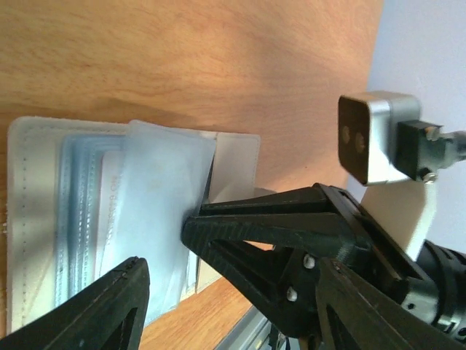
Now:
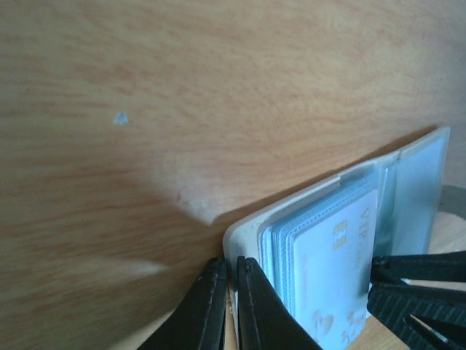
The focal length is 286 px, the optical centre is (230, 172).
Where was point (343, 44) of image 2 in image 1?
[138, 20]
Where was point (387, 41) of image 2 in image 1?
[187, 24]
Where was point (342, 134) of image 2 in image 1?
[152, 106]
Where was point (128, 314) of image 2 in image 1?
out of view
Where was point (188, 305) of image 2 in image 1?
on the gripper
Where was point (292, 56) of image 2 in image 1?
[76, 25]
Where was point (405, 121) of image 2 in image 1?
[218, 98]
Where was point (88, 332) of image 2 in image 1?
out of view
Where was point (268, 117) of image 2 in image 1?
[55, 84]
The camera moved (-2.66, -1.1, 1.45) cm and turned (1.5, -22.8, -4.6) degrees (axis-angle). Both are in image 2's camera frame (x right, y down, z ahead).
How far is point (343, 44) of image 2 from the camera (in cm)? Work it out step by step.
In image 1: (138, 20)
Lens distortion: small
With the camera's turn undone = (138, 20) rotated by (-1.5, 22.8, 4.6) degrees = (267, 33)
Disparity in x = 267 − 343 = -76 px
Pixels from centre = 267 − 230 = 37 px
Depth = (focal length × move right − pixels from centre × move ahead) / disparity = (286 × (-2.66) − 37 × 1.45) / (-76) = (-760.76 − 53.65) / (-76) = -814.41 / (-76) = 10.7 cm
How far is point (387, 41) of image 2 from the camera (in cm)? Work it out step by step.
In image 1: (187, 24)
Lens distortion: small
With the camera's turn undone = (187, 24) rotated by (-1.5, 22.8, 4.6) degrees = (314, 31)
Disparity in x = 314 − 387 = -73 px
Pixels from centre = 314 − 230 = 84 px
Depth = (focal length × move right − pixels from centre × move ahead) / disparity = (286 × (-2.66) − 84 × 1.45) / (-73) = (-760.76 − 121.8) / (-73) = -882.56 / (-73) = 12.1 cm
